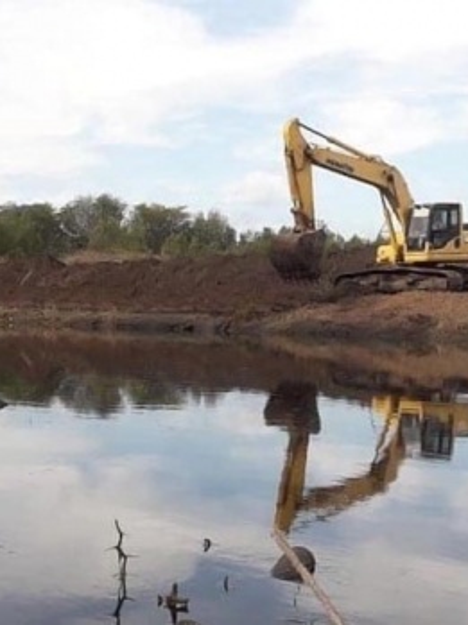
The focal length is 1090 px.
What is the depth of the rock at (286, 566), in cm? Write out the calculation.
Edges: (270, 569), (315, 569)
Physical span ~ 34.3 cm
Apparent span = 315 - 270 = 45 px
Depth = focal length * physical span / apparent span = 1090 * 34.3 / 45 = 830.8 cm
